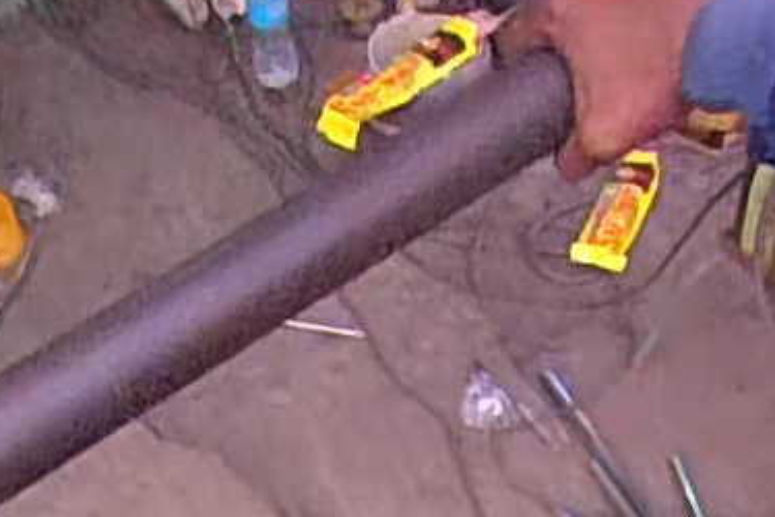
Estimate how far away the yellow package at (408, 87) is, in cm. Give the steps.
Opposite edges: (321, 137), (479, 19)
Physical size ≈ 30.5 cm
Size in pixels = √((479 − 321)² + (137 − 19)²) = 197 px
Focal length ≈ 1200 px
Distance = focal length × physical size ÷ size in pixels = 1200 × 30.5 ÷ 197 = 185.8 cm
